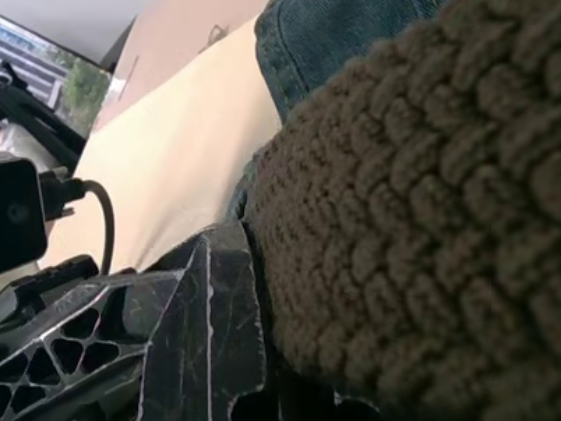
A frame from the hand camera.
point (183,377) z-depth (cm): 6.3
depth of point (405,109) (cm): 6.4
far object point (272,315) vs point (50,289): point (50,289)
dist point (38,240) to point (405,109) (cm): 16.3
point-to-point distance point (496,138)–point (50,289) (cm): 15.3
